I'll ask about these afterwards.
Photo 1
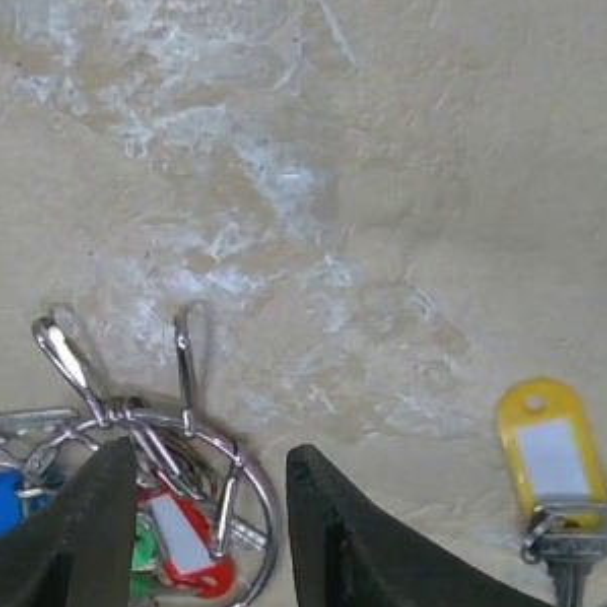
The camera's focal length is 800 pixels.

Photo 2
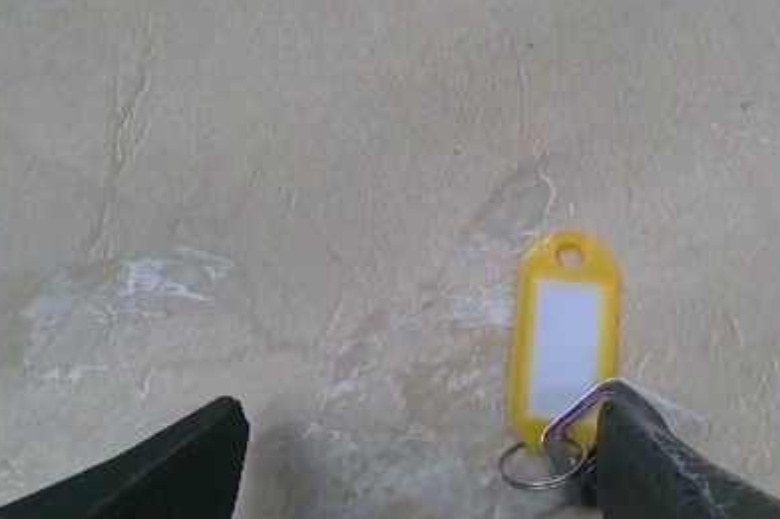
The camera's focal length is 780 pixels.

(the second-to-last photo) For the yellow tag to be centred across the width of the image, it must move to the left.
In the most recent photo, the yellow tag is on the right.
